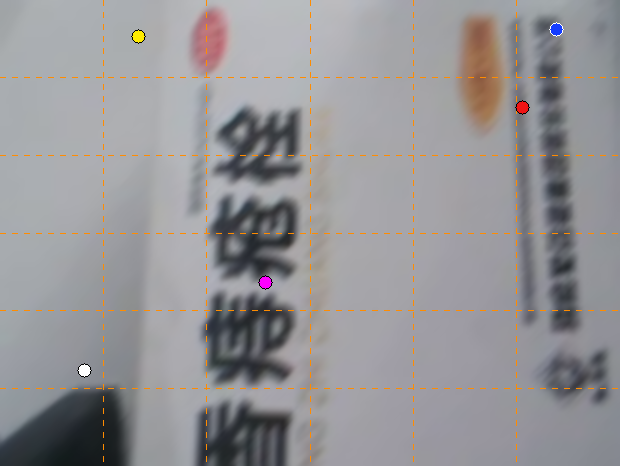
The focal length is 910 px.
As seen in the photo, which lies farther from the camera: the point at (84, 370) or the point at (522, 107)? the point at (84, 370)
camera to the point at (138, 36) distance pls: 15.3cm
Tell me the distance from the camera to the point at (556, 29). 11.0cm
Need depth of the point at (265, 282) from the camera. 10.2cm
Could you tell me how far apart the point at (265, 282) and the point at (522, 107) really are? 3.7cm
